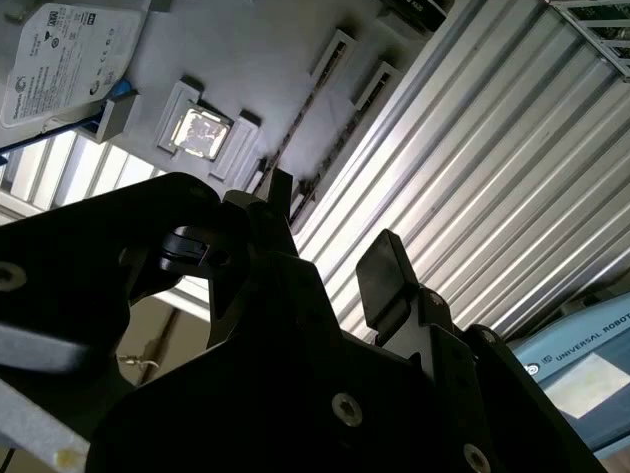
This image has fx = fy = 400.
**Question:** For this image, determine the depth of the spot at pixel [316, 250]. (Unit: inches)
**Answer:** 14.1 in.

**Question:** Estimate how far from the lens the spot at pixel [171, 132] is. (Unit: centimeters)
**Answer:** 28.7 cm.

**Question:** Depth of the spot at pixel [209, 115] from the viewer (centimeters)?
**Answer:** 28.5 cm.

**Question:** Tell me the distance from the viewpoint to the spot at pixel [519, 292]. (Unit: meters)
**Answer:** 0.388 m.

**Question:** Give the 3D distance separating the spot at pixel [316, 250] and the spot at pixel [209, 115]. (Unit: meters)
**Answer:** 0.147 m.

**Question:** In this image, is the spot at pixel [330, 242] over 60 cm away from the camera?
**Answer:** Nope.

